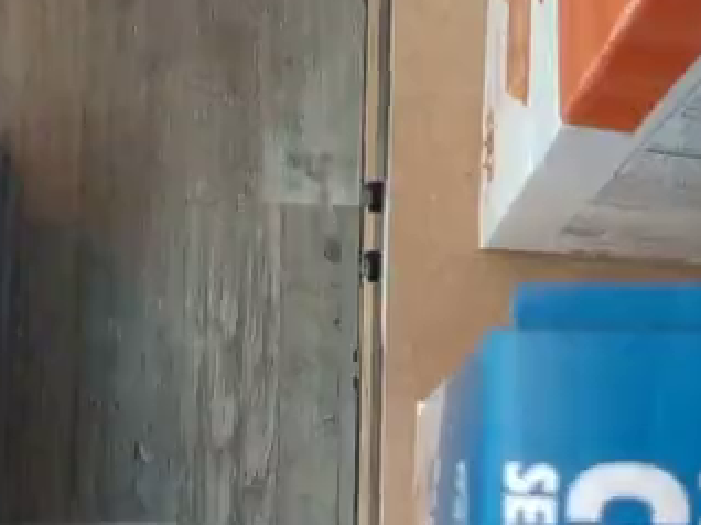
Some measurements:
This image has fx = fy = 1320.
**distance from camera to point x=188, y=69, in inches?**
Estimated at 41.5 in.

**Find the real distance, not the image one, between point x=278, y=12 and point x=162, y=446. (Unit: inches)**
13.8 in or so.

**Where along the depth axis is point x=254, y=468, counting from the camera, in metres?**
Point x=254, y=468 sits about 1.010 m away.

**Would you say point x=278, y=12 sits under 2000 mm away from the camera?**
yes

